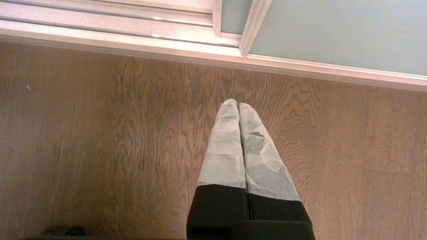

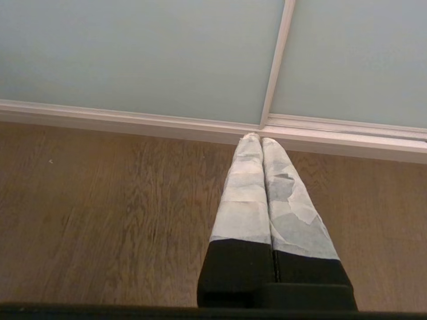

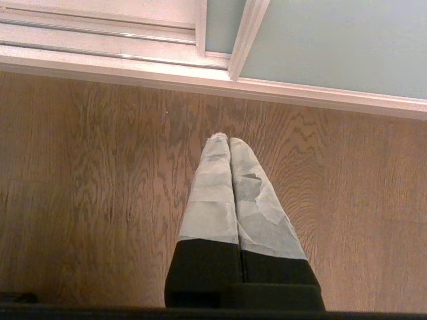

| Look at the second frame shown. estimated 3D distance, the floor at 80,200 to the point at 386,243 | 757 mm |
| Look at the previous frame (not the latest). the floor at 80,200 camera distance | 725 mm |
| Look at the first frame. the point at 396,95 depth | 590 mm |
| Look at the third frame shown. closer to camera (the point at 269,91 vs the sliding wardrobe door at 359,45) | the sliding wardrobe door at 359,45 |
